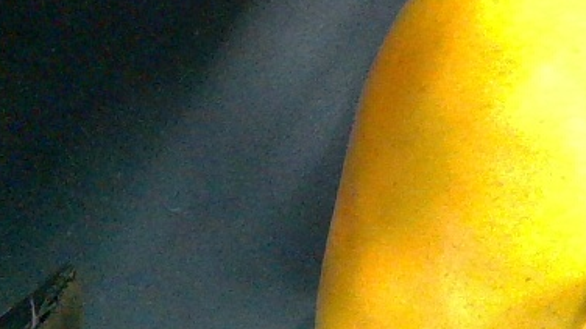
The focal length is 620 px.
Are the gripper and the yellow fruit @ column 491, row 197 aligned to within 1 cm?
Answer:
no
